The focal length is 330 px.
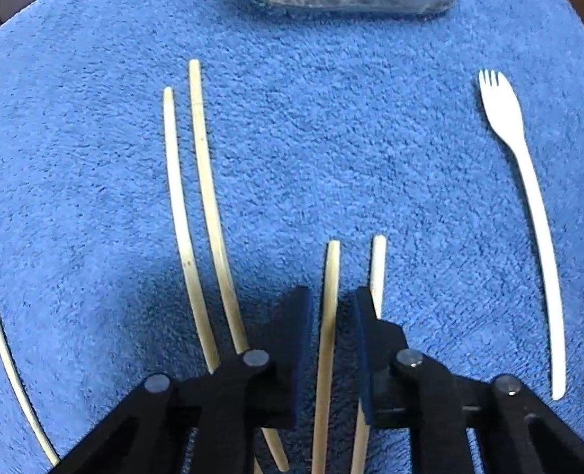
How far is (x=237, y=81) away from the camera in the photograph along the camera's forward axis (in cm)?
14.3

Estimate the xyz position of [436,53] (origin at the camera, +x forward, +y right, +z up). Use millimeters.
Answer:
(152, 81, 106)

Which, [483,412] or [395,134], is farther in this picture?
[395,134]

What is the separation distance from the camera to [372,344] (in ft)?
0.286

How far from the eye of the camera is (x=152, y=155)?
5.36 inches

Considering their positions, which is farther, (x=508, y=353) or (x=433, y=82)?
(x=433, y=82)

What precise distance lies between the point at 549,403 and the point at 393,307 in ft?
0.396

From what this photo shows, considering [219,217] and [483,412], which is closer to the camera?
[483,412]

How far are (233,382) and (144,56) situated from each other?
16.3 cm

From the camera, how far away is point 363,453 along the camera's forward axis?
4.58 inches

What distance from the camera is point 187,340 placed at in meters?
0.125

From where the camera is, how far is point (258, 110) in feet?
0.462

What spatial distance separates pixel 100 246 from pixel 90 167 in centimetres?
3.9

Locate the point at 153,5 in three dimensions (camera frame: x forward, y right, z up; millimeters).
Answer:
(150, -92, 138)

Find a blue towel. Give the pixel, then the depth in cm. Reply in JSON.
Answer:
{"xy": [338, 108], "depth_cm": 14.3}

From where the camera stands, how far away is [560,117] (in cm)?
15.3

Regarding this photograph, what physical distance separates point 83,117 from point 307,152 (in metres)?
0.121

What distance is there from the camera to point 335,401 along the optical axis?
0.122 meters
